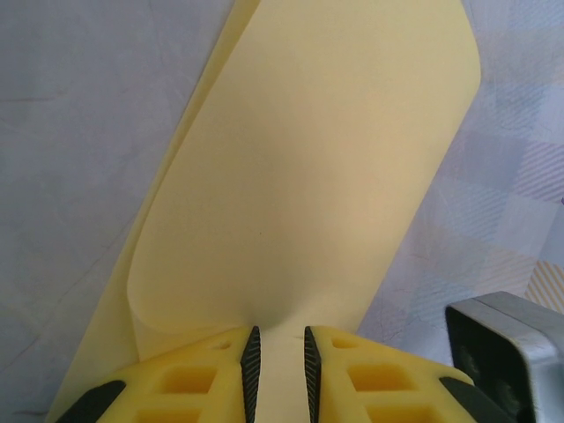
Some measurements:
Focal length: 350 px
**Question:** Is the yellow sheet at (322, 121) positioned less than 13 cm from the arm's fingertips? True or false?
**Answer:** True.

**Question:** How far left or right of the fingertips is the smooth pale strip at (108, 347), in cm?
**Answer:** Left: 3.3 cm.

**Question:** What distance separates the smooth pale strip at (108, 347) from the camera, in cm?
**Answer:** Roughly 6.5 cm.

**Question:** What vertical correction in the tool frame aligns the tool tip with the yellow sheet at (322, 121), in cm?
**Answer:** Up: 5.5 cm.

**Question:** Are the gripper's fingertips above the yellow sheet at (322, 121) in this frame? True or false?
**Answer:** False.

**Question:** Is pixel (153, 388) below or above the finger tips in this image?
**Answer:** Below.

